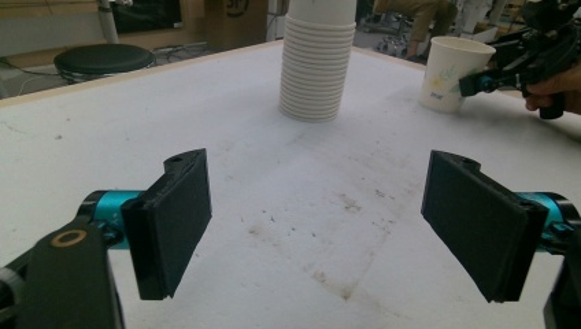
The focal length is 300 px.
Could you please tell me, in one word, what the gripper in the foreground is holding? Nothing
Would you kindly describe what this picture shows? An open black gripper faces a smudged white table with a stack of paper cups, while another cup stands at the right beside a hand-held black device.
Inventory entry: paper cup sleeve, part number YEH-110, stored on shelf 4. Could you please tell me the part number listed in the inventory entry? YEH-110
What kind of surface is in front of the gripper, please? A white, marked tabletop
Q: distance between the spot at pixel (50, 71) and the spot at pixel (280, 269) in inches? 92.3 inches or so.
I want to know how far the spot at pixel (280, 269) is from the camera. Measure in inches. 6.9 inches, roughly.
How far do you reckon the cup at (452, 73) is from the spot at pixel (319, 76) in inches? I get 7.1 inches.
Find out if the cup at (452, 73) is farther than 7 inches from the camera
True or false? True.
